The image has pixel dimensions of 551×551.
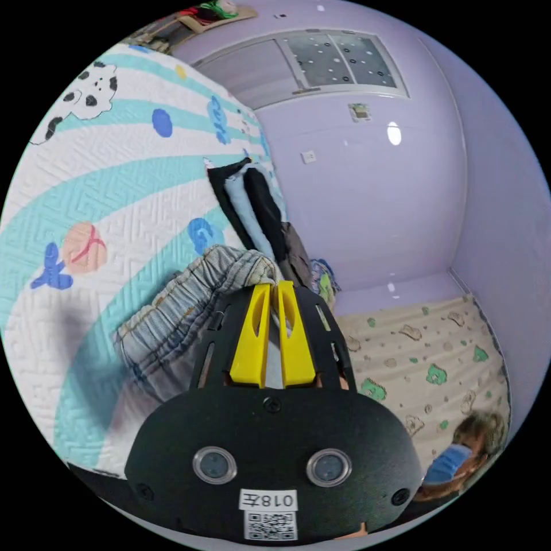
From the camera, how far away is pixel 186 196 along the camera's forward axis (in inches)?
11.79

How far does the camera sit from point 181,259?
11.10 inches

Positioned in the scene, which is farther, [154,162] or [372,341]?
[372,341]

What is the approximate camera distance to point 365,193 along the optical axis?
146.5 centimetres

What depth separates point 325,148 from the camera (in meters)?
1.24

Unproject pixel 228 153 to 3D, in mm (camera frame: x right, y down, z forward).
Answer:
(-195, -506, 508)

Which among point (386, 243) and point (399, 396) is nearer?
point (399, 396)

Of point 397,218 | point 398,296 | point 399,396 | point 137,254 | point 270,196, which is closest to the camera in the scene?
point 137,254

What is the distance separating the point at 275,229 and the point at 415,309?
2190mm

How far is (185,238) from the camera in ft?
0.97

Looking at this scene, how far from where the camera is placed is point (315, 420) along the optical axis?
0.135ft

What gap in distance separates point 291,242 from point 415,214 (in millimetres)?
1869

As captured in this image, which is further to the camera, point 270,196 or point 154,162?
point 270,196

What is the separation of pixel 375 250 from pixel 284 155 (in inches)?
63.11

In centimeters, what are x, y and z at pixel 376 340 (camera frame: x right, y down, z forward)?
(116.6, 70.3, 159.2)

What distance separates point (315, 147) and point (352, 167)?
16.61 inches

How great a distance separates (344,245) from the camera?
1.91 meters

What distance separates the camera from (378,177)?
1.32 metres

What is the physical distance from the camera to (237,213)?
1.599 ft

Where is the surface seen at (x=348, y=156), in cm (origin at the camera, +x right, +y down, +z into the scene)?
(72.8, -125.0, 125.4)

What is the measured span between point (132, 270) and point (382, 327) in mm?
2212

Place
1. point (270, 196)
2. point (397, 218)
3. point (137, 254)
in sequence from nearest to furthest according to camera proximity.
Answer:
1. point (137, 254)
2. point (270, 196)
3. point (397, 218)

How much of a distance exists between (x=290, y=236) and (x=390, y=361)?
1661mm
